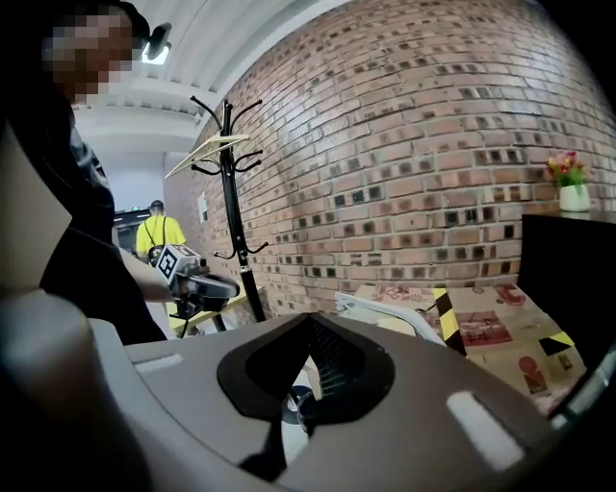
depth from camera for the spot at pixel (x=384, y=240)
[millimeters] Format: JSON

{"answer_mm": 496}

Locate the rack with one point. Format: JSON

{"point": [231, 192]}

